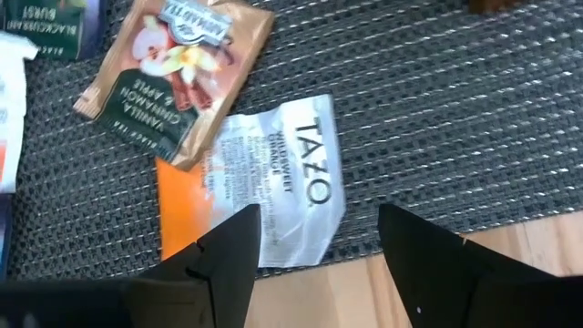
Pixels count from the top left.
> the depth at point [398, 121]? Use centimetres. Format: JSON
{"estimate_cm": 12.2}
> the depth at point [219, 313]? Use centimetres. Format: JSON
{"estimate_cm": 6.4}
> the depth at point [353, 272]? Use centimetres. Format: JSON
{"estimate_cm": 12.3}
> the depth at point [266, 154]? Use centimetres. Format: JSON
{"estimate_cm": 12.6}
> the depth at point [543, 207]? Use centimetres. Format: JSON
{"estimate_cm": 11.4}
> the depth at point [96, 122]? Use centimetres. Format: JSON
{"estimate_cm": 13.7}
